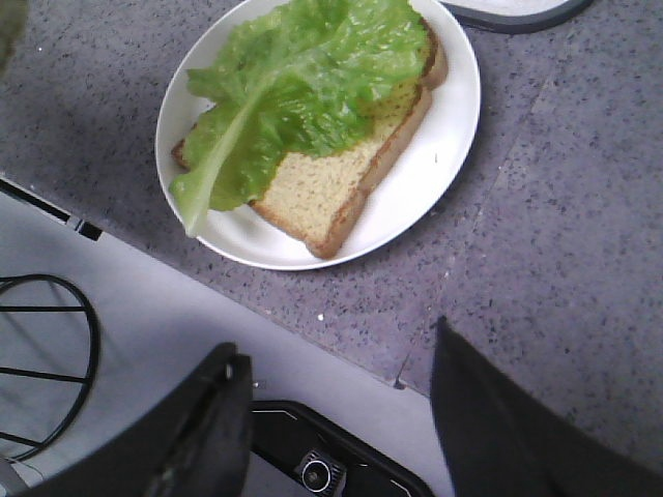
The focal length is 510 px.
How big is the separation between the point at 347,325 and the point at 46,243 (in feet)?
4.731

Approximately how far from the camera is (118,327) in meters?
1.312

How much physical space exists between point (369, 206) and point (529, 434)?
199mm

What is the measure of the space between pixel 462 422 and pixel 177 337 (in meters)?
1.259

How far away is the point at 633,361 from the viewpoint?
220mm

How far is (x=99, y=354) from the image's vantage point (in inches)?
51.12

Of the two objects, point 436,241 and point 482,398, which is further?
point 436,241

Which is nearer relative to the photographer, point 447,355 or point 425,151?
point 447,355

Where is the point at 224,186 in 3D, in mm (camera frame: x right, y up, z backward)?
(-53, 25, -258)

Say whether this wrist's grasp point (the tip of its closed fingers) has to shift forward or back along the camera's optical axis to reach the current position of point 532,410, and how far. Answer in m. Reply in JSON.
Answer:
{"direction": "back", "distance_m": 0.036}

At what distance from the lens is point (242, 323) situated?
1.250 m

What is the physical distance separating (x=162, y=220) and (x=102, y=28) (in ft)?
0.558

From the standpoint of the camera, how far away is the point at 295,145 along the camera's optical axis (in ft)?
0.887

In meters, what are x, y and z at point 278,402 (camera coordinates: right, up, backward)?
(-0.111, -0.369, -1.139)

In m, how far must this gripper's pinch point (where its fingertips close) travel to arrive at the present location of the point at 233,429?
0.027

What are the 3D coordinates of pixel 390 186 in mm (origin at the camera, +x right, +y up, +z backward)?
(33, 26, -268)

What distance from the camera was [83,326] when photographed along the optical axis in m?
1.322

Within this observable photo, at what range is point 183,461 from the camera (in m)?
0.074

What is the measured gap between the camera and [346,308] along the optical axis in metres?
0.261

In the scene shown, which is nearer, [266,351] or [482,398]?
[482,398]

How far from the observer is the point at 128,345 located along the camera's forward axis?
1290 mm

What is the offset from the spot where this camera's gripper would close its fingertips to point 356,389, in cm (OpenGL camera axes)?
(6.0, -30.8, -101.6)

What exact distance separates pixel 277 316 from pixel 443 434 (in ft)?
0.564

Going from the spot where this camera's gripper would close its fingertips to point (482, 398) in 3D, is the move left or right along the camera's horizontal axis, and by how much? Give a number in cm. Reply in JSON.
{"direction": "right", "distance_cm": 2.2}

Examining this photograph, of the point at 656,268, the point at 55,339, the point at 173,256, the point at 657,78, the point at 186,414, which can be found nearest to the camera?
the point at 186,414

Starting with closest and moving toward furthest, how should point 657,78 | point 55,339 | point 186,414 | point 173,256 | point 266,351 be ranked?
point 186,414, point 657,78, point 173,256, point 266,351, point 55,339

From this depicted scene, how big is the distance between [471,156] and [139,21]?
259mm
